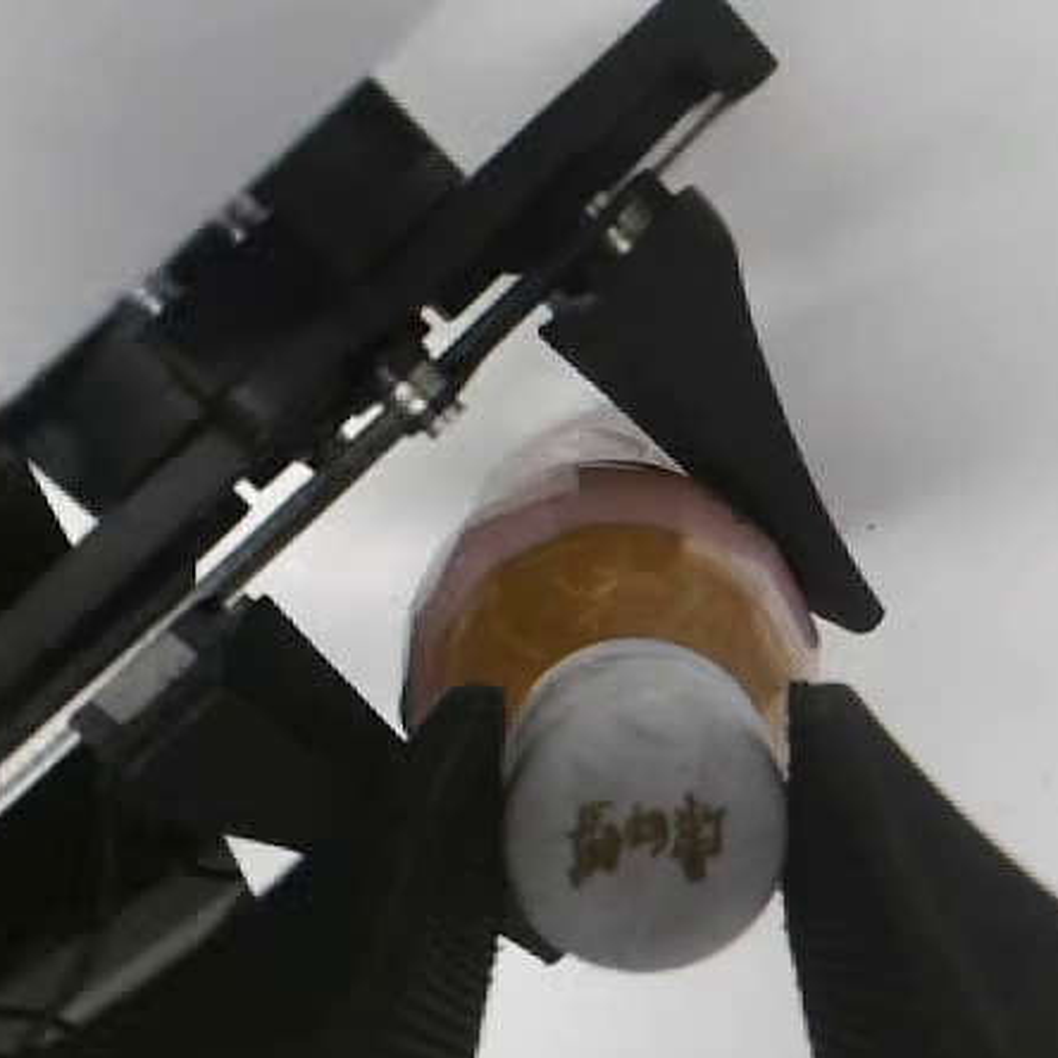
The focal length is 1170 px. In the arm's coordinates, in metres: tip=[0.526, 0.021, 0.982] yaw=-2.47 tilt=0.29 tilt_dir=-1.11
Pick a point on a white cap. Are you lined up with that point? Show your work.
White cap: pixel (644, 832)
Spot straight below the gripper: (649, 773)
Offset right in the image ≈ -0.001 m
Offset up in the image ≈ -0.003 m
Image right, in the arm's axes = (cos(yaw), sin(yaw)) = (cos(-2.47), sin(-2.47)) = (-0.783, -0.622)
Image up, in the arm's axes = (-sin(yaw), cos(yaw)) = (0.622, -0.783)
Move = offset right × image right + offset up × image up = -0.001 × (-0.783, -0.622) + (-0.003) × (0.622, -0.783) = (-0.001, 0.003) m
Goal = tip + move = (0.526, 0.021) + (-0.001, 0.003) = (0.525, 0.024) m
Length of the move = √((-0.001)² + 0.003²) = 0.003 m
Lined up (within 0.02 m)? 0.003 < 0.02, so yes
